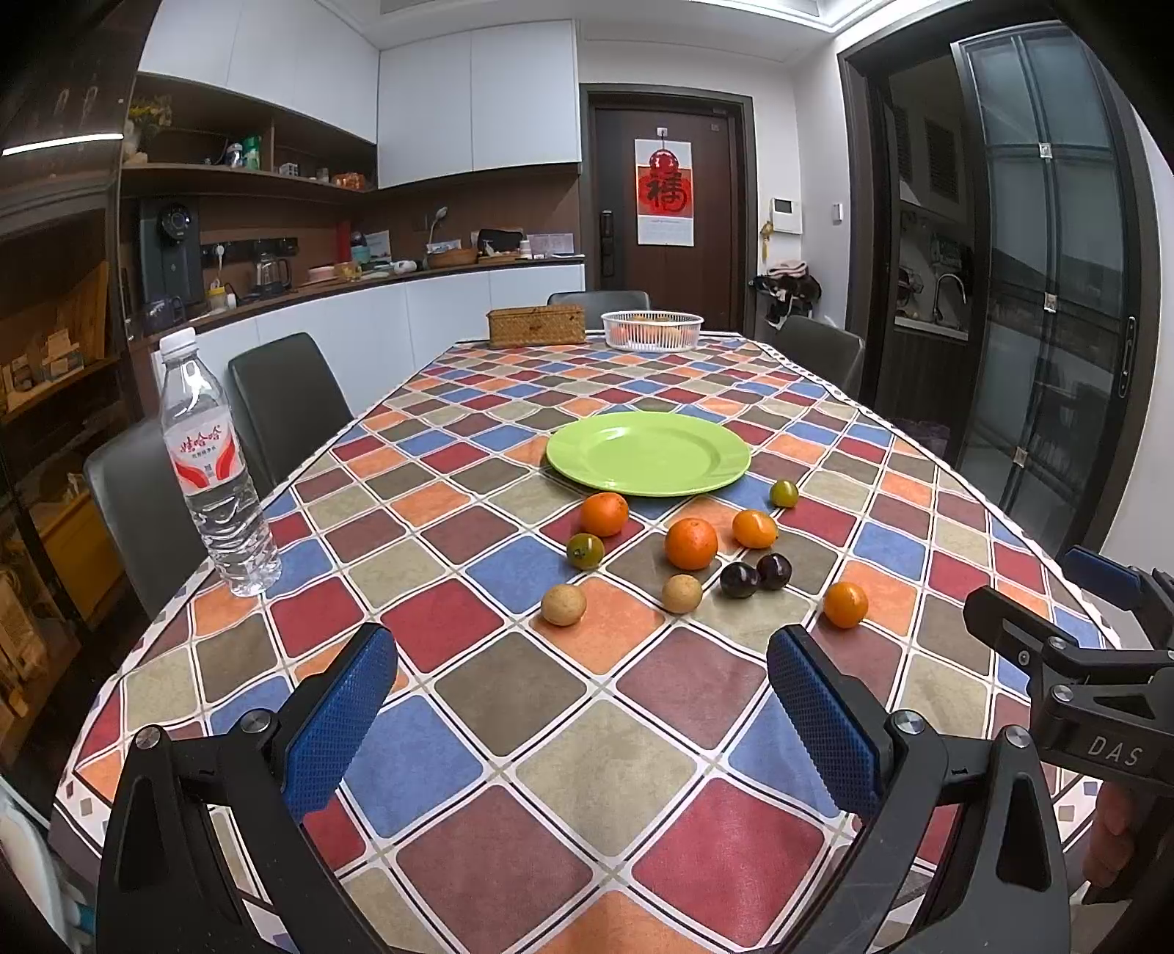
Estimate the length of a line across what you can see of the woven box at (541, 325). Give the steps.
Real size ~ 24.6 cm
Opposite edges: (489, 328), (584, 323)
Apparent size = sqrt((584 - 489)**2 + (328 - 323)**2) = 95 px
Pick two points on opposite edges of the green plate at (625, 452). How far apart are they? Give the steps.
Real size ~ 21.6 cm
Opposite edges: (547, 446), (749, 461)
Apparent size = sqrt((749 - 547)**2 + (461 - 446)**2) = 203 px
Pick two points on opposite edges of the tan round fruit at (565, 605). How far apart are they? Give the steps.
Real size ~ 2.8 cm
Opposite edges: (541, 605), (586, 605)
Apparent size = 586 - 541 = 45 px
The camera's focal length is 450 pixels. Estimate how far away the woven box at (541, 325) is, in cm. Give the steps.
Distance = focal length * real size / apparent size = 450 * 24.6 / 95 = 116.5 cm
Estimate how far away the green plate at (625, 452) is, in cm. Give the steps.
Distance = focal length * real size / apparent size = 450 * 21.6 / 203 = 47.9 cm
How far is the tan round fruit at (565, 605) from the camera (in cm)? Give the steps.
Distance = focal length * real size / apparent size = 450 * 2.8 / 45 = 28.0 cm
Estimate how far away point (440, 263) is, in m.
2.00
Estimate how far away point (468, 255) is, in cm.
199.2
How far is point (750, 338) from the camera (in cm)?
236.8
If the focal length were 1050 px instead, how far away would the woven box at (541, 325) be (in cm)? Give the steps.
Distance = focal length * real size / apparent size = 1050 * 24.6 / 95 = 271.9 cm
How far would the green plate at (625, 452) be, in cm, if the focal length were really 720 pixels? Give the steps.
Distance = focal length * real size / apparent size = 720 * 21.6 / 203 = 76.6 cm
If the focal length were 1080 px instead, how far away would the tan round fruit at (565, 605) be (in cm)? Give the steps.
Distance = focal length * real size / apparent size = 1080 * 2.8 / 45 = 67.2 cm
